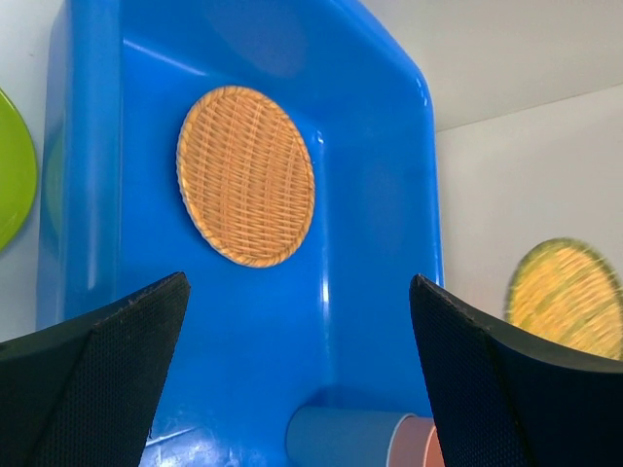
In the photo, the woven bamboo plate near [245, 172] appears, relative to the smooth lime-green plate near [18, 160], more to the right.
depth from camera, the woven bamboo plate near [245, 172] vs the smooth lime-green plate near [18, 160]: farther
